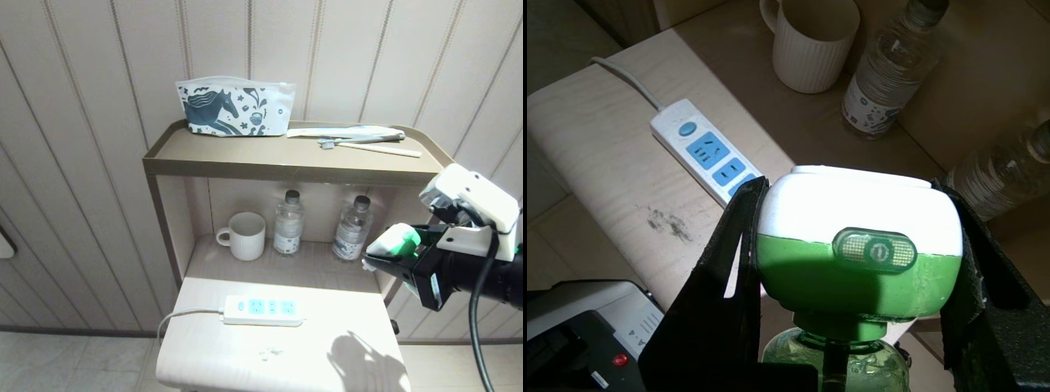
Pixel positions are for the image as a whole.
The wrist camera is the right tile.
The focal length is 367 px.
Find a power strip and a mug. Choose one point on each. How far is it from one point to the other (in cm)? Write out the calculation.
Power strip: pixel (702, 148), depth ≈ 39.1 cm
Mug: pixel (809, 41), depth ≈ 39.3 cm
Gap across the image ≈ 16.4 cm
Depth gap = 39.3 − 39.1 = 0.2 cm
Straight-line distance = √(gap across the image² + depth gap²) = √(16.4² + 0.2²) = 16.4 cm
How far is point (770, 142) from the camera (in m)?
0.44
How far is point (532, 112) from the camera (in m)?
0.41
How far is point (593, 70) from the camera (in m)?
0.43
